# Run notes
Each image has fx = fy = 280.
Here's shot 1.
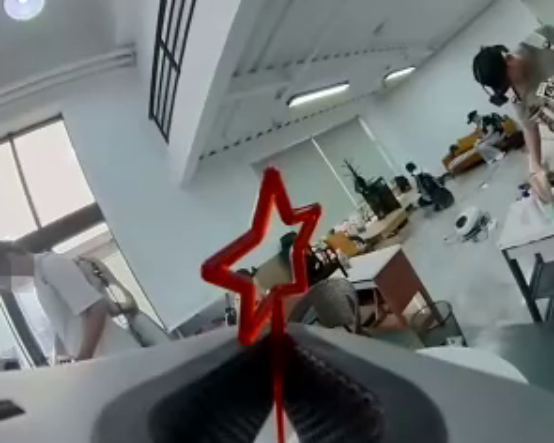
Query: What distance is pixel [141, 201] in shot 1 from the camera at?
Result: 4.09 m
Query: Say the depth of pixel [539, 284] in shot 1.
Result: 1.09 m
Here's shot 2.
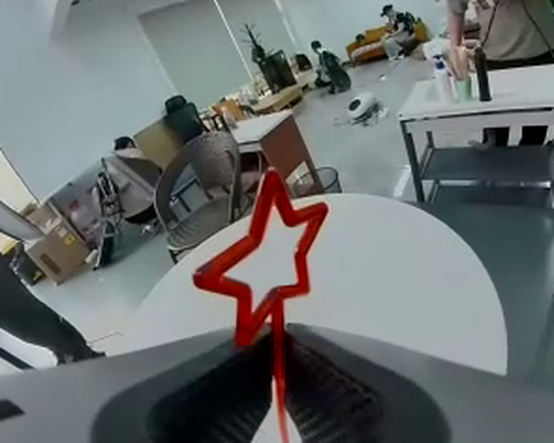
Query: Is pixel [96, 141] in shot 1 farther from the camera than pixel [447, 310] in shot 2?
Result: yes
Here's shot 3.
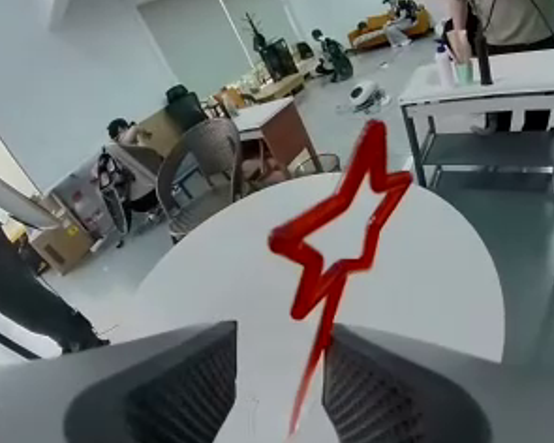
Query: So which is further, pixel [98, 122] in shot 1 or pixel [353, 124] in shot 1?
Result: pixel [353, 124] in shot 1
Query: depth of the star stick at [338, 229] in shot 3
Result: 0.41 m
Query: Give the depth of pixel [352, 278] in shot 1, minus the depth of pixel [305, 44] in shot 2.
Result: -3.25 m
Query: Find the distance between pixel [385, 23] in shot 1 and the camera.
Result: 3.19 m
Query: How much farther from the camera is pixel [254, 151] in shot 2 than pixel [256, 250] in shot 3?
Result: 1.38 m
